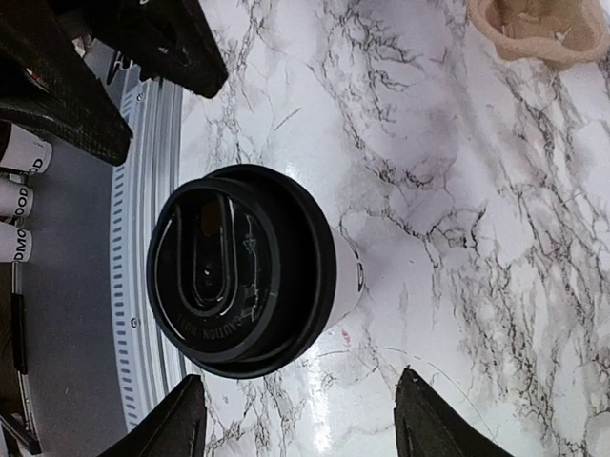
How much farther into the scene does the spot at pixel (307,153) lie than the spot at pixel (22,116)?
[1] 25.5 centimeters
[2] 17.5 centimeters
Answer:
[2]
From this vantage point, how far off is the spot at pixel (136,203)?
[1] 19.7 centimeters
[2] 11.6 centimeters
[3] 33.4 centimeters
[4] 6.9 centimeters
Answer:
[3]
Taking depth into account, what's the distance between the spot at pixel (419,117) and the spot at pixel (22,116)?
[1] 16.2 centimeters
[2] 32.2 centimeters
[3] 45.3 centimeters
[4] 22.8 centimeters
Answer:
[4]
